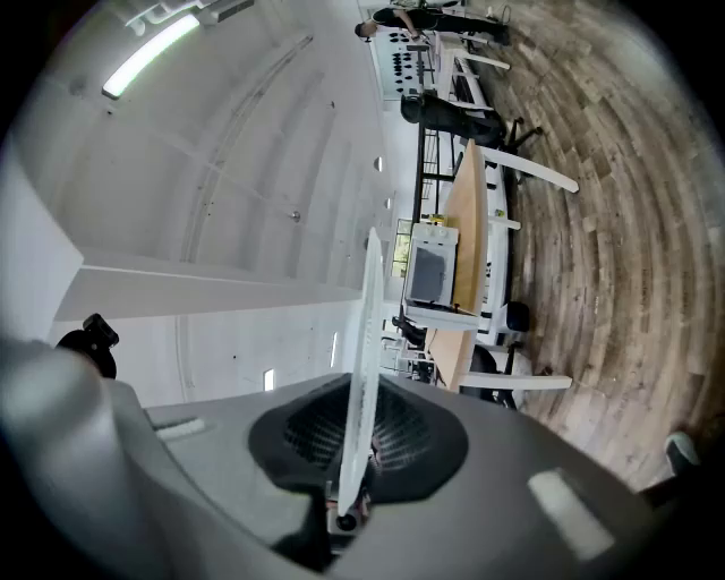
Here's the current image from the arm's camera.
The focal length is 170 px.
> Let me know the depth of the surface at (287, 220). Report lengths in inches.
117.5
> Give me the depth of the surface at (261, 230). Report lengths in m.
2.498
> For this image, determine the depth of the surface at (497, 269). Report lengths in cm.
147.9
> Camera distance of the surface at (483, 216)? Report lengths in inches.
24.2
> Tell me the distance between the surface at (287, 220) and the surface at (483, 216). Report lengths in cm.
323.8
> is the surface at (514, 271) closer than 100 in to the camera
yep
